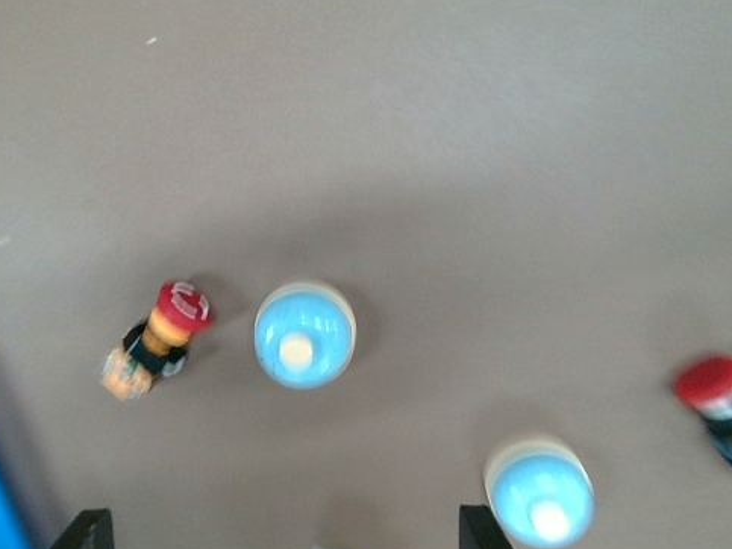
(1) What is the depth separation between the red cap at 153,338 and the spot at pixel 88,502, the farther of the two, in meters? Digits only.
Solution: 0.057
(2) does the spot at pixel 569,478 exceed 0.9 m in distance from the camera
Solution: no
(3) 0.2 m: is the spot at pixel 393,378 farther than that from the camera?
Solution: yes
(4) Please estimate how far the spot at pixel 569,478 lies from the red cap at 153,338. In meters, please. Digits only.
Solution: 0.269
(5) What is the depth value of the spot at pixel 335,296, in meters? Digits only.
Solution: 0.366
